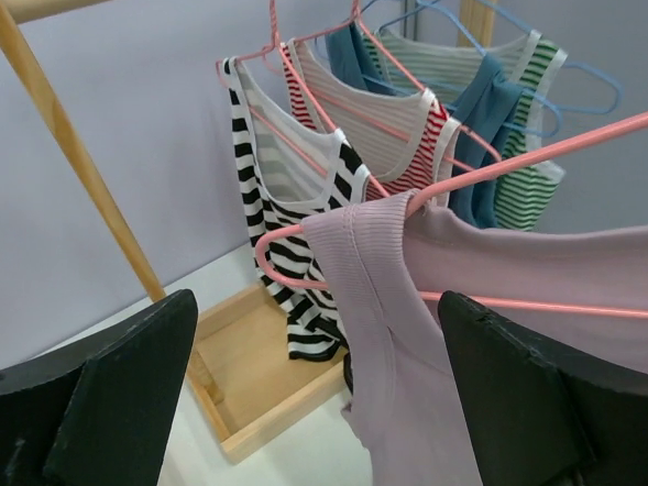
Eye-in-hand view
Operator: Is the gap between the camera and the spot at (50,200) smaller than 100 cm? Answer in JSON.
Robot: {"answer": true}
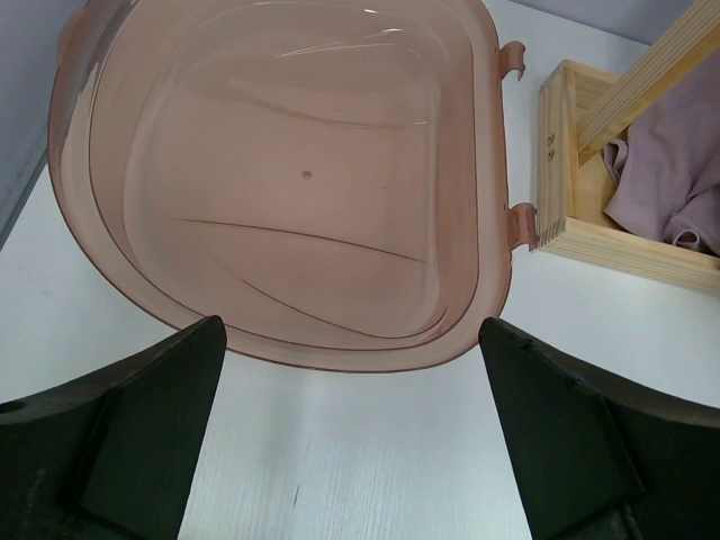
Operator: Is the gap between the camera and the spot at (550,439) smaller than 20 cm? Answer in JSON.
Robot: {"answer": true}
